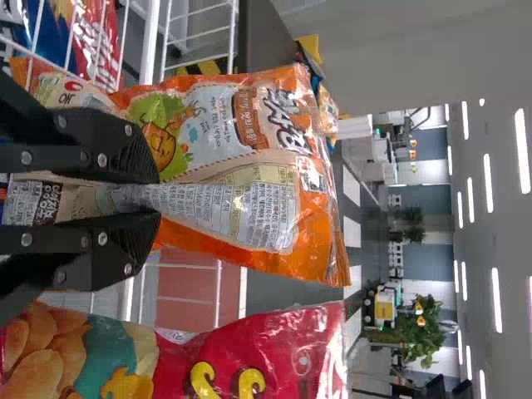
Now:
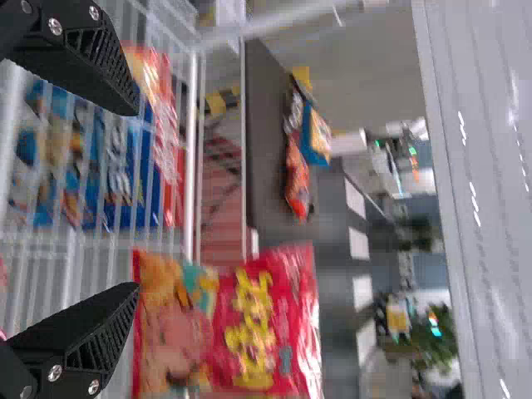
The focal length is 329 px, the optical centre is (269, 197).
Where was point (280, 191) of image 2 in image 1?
hidden
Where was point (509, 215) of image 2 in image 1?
out of view
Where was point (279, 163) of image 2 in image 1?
hidden
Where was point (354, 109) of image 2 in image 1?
[365, 89]
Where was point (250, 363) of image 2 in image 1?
out of view
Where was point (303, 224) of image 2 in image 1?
hidden
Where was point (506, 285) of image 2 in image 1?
out of view
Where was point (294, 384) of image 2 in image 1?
out of view
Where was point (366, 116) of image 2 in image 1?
[376, 98]
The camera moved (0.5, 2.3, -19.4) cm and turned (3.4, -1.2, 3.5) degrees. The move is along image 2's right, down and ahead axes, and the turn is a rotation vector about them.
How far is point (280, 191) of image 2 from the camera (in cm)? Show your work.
Same point in image 1: hidden, so can't triangulate
Depth by eye ≈ 128.3 cm
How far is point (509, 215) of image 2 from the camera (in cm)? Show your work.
Same point in image 1: out of view, so can't triangulate
Depth by eye ≈ 30.5 cm
